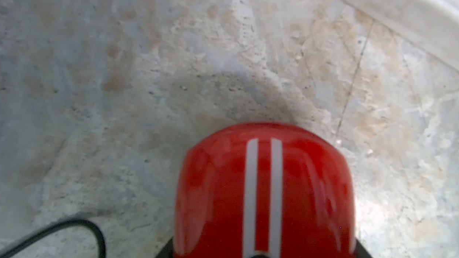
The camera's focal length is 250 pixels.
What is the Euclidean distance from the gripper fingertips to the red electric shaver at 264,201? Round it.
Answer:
It's 4 centimetres.
